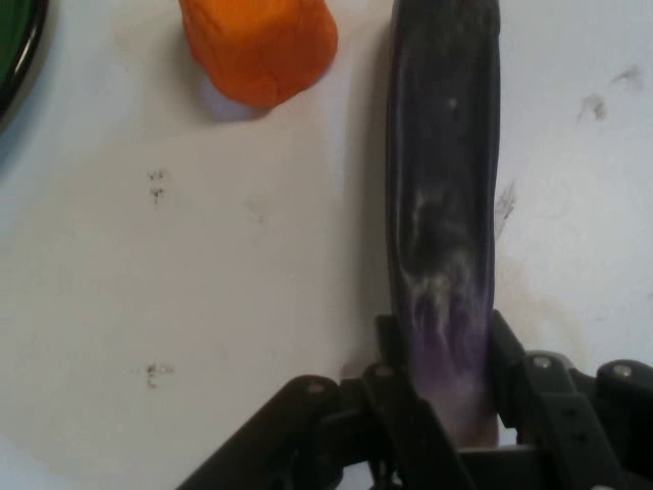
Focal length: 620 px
Query: From the camera, how far is the spot at pixel column 33, row 255 (inches)? Format: JSON
Result: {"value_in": 9.7}
Query: hey which is further back, the dark purple eggplant at column 444, row 194 or the spot at pixel column 147, row 240
Format: JSON
Result: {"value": "spot at pixel column 147, row 240"}
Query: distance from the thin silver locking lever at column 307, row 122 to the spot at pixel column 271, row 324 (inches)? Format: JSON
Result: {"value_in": null}
Query: Give a pixel on a green plate, and its distance along the optical axis in inches. Format: JSON
Result: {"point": [14, 51], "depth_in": 9.4}
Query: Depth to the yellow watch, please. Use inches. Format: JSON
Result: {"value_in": null}
